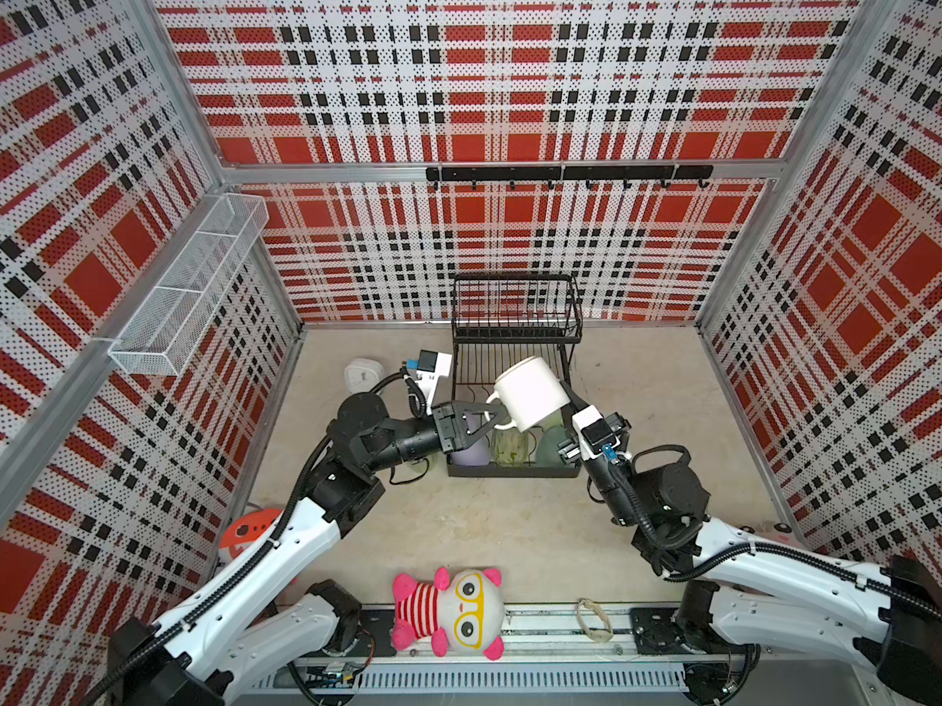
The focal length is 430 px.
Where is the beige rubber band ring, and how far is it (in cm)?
(598, 636), 73.3 cm
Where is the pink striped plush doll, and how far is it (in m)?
(467, 613), 0.702 m
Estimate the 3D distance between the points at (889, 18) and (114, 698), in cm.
138.0
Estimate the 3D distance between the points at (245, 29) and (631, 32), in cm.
66.0
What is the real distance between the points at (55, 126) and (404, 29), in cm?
53.0
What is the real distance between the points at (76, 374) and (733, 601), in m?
0.967
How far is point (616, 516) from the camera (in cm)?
56.6
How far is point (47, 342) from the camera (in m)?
0.563
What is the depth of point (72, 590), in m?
0.591
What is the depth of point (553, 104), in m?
0.832
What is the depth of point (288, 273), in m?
1.144
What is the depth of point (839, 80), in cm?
77.6
